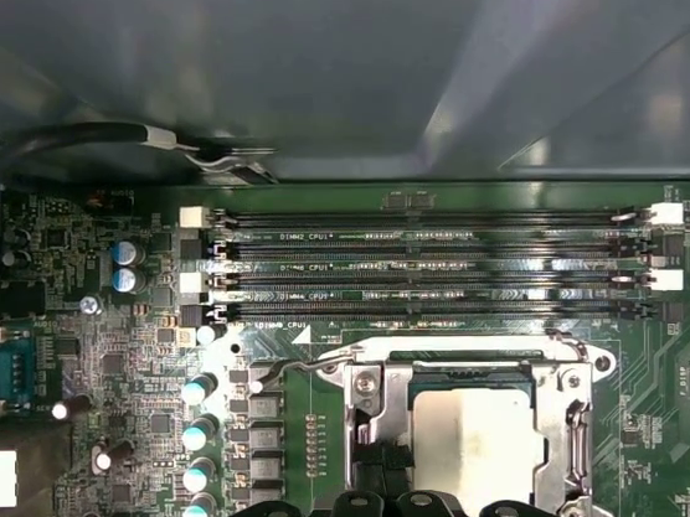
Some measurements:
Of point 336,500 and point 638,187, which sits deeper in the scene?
point 638,187
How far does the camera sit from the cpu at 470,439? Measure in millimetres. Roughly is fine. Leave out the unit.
160
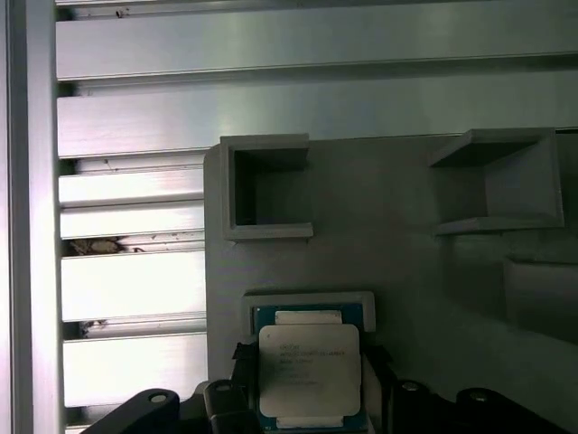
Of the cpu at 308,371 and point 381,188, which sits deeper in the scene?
point 381,188
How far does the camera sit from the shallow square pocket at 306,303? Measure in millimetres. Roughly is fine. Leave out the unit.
155
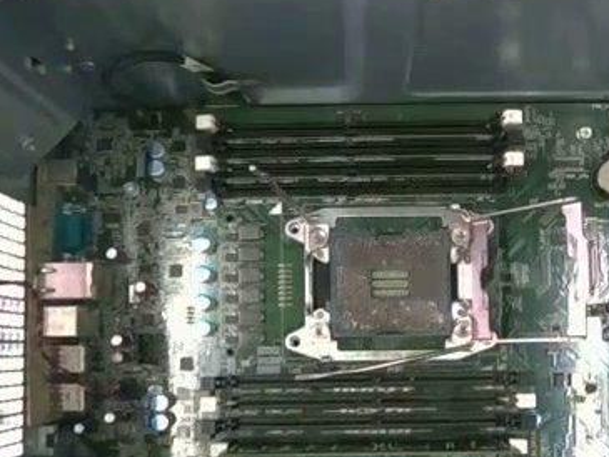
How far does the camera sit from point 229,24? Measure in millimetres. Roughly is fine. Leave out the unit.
261
